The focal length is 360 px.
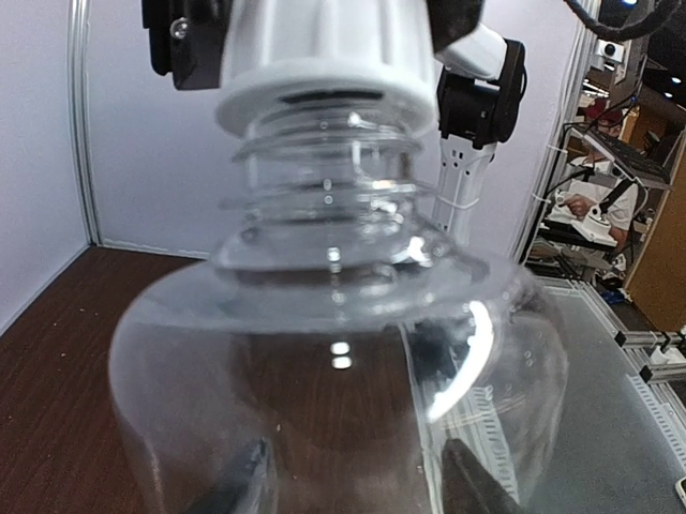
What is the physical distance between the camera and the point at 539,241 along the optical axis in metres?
0.946

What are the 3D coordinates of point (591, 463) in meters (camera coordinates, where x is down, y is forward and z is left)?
(0.281, 0.389, -0.343)

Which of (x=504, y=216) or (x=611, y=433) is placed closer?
(x=611, y=433)

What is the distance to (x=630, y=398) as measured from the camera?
0.498 metres

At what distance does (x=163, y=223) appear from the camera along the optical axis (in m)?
0.733

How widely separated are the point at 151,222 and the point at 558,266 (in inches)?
42.46

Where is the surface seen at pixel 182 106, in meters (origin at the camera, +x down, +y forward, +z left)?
(-0.317, 0.608, 0.333)

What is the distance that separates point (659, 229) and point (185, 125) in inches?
120.76

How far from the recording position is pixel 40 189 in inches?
20.65

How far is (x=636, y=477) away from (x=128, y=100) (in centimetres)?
112.8

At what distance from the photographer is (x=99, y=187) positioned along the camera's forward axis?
686 millimetres

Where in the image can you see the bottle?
(332, 364)

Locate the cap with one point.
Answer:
[322, 75]

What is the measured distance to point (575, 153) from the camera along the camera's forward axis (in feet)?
2.124

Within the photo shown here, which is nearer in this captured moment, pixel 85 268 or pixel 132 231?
pixel 85 268

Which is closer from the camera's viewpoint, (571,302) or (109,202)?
(109,202)

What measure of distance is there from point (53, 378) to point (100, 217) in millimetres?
474

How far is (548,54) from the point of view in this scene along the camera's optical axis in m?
0.550

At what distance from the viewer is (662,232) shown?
2.037m
